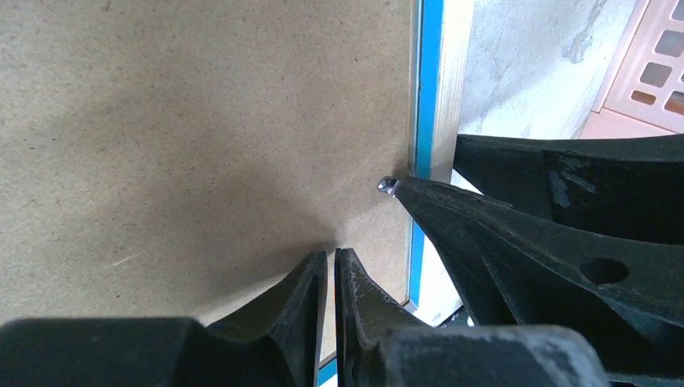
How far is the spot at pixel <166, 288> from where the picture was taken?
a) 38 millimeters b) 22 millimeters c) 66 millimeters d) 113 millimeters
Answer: d
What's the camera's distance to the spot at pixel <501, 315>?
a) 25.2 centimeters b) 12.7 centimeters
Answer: b
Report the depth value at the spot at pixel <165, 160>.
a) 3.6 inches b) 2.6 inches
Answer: a
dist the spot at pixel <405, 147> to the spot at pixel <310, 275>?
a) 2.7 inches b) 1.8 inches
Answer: a
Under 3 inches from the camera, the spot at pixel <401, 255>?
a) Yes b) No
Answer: b
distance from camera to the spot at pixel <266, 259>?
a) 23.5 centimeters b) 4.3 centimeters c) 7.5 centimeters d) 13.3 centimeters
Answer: d
